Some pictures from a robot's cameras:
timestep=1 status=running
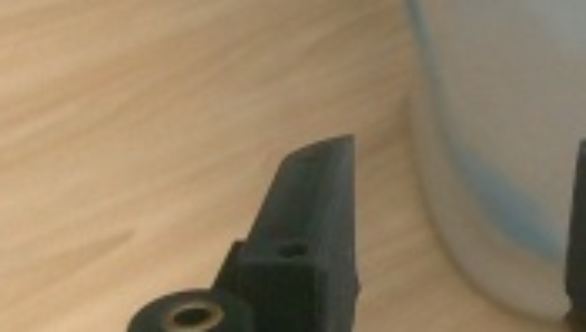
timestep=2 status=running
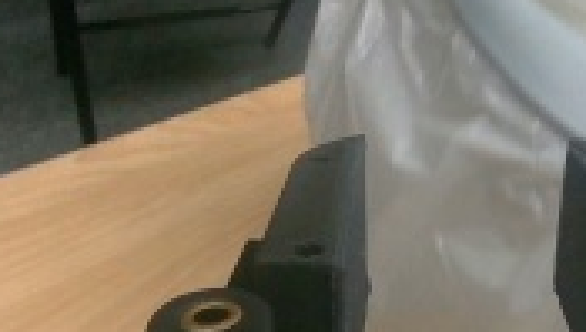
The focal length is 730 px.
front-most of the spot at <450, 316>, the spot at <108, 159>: The spot at <450, 316>.
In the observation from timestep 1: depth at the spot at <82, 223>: 32.1 centimeters.
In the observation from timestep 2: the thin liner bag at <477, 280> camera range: 16.6 centimeters.
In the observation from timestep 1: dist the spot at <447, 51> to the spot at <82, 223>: 18.3 centimeters.
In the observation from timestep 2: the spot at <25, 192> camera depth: 44.5 centimeters.
